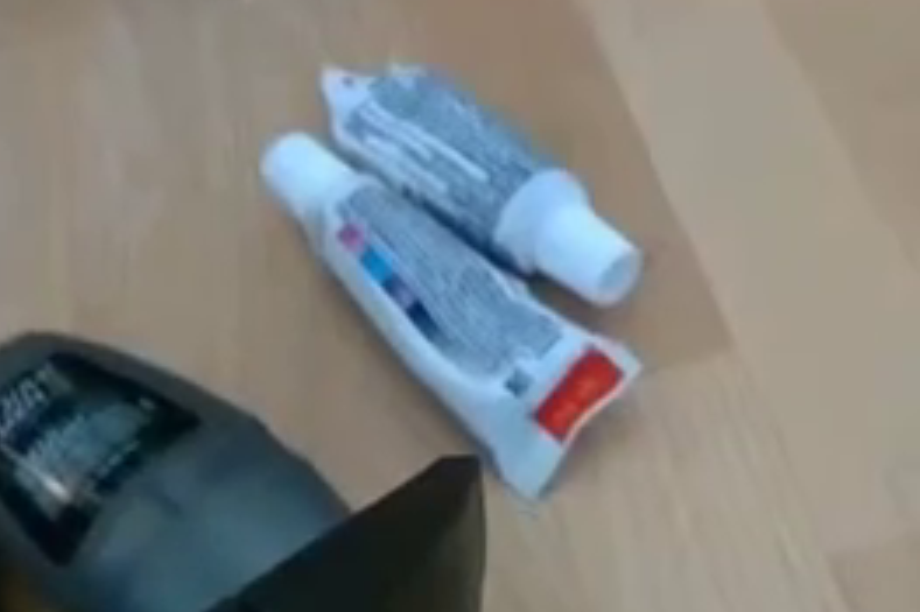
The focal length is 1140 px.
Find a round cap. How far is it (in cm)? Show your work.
Position in the image: (582, 253)
Endpoints: (542, 225), (632, 285)
Apparent size = sqrt((632 - 542)^2 + (285 - 225)^2) = 108 px
Real size ≈ 2.3 cm
Distance from the camera = focal length * real size / apparent size = 1140 * 2.3 / 108 = 24.3 cm
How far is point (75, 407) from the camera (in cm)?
20.7
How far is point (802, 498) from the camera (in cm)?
22.8
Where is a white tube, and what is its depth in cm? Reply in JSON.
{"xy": [519, 368], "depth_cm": 23.0}
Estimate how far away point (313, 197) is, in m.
0.250
